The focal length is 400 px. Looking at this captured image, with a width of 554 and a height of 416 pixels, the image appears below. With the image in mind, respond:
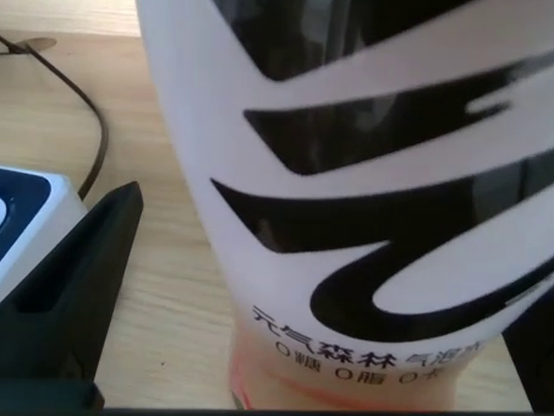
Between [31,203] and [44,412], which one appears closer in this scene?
[44,412]

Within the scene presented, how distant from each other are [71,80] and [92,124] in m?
0.067

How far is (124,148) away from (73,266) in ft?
0.621

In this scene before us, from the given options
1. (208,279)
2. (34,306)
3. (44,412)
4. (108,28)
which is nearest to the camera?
(44,412)

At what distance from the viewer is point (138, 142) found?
0.855ft

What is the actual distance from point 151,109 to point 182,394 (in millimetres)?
201

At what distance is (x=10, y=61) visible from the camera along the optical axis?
1.165 feet

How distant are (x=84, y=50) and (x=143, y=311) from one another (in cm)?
27.6

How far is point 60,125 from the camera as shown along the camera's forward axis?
0.290 m

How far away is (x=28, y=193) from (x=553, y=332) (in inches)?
6.11

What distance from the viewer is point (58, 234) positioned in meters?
0.138

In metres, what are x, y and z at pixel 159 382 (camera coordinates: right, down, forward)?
(-0.048, 0.071, 0.161)

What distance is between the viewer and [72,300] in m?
0.076

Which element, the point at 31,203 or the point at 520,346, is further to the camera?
the point at 31,203

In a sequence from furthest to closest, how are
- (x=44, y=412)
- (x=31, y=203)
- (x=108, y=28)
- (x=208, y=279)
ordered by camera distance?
(x=108, y=28) → (x=208, y=279) → (x=31, y=203) → (x=44, y=412)

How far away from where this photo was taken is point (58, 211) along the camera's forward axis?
0.136 metres

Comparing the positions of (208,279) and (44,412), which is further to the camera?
(208,279)

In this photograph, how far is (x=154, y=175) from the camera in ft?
0.785

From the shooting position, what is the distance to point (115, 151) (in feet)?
0.849

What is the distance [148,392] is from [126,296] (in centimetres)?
4.7

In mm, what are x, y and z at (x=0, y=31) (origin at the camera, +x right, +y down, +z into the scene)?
(-287, -183, 404)

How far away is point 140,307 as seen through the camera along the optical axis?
0.601 feet

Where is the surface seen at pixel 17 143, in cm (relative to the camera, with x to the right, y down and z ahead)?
(-18.6, -4.6, 27.9)
